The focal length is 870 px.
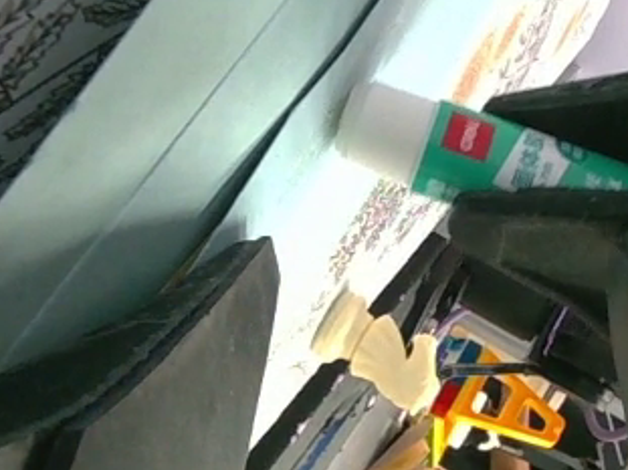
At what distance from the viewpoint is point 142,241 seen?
0.12 meters

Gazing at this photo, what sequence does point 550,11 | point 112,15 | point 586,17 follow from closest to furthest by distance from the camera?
point 112,15
point 550,11
point 586,17

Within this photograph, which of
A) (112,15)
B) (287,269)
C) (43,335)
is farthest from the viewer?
(287,269)

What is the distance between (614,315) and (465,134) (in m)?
0.04

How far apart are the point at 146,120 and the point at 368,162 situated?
0.07 meters

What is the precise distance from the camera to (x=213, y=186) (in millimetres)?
133

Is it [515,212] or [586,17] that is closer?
[515,212]

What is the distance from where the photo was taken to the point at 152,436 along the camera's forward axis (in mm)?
94

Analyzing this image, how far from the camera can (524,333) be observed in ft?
1.76

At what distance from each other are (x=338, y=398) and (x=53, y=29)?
0.34 m

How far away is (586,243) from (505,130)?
0.089ft

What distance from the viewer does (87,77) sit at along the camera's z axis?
9.2 centimetres

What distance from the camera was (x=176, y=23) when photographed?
97 millimetres

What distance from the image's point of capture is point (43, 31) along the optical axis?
82 millimetres

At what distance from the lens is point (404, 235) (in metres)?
0.34

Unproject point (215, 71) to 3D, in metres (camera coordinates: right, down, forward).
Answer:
(-0.012, -0.021, 0.112)

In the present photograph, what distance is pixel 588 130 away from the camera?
16.3 cm

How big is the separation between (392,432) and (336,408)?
558 millimetres

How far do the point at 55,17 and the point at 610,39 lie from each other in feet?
2.54

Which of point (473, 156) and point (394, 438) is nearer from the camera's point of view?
point (473, 156)

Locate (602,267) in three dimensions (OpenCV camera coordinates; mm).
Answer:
(52, 6, 151)

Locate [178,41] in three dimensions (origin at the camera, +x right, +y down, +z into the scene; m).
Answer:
(-0.015, -0.022, 0.100)
